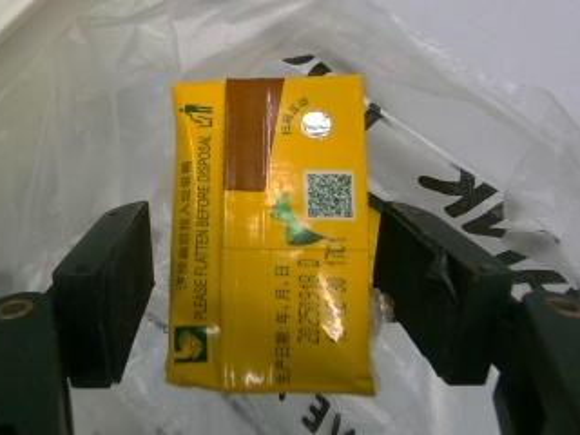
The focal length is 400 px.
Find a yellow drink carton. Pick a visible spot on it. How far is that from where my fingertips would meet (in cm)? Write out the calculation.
Where the fingertips would meet: pixel (273, 240), depth ≈ 11.2 cm
Yellow drink carton: pixel (270, 182), depth ≈ 7.8 cm
Forward = object depth - fingertip depth = 7.8 - 11.2 = -3.4 cm
Right of the fingertips ≈ -0.3 cm
Down from the fingertips ≈ -1.3 cm
Straight-line distance = sqrt(forward^2 + right^2 + down^2) = sqrt((-3.4)^2 + (-0.3)^2 + (-1.3)^2) = 3.7 cm
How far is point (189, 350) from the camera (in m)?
0.075
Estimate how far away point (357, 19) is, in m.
0.115
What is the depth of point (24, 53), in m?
0.125
